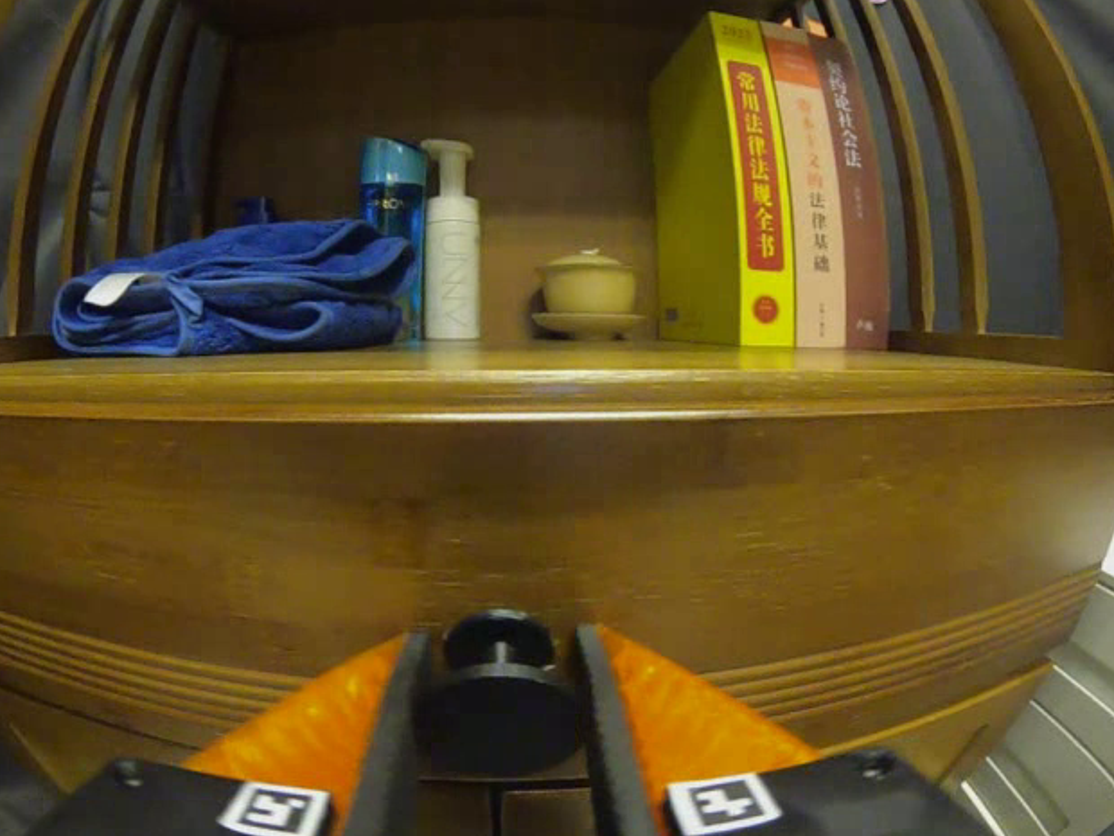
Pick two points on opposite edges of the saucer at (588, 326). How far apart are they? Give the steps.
Actual size ≈ 8.3 cm
Edge pixels: (537, 324), (638, 326)
Size in the image = √((638 − 537)² + (326 − 324)²) = 101 px
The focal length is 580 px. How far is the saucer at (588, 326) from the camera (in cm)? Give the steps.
Distance from the camera = focal length × actual size / size in the image = 580 × 8.3 / 101 = 47.7 cm
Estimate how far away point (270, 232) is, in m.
0.314
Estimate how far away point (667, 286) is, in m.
0.492
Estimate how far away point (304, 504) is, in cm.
15.1
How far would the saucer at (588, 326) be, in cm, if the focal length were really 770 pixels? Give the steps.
Distance from the camera = focal length × actual size / size in the image = 770 × 8.3 / 101 = 63.3 cm
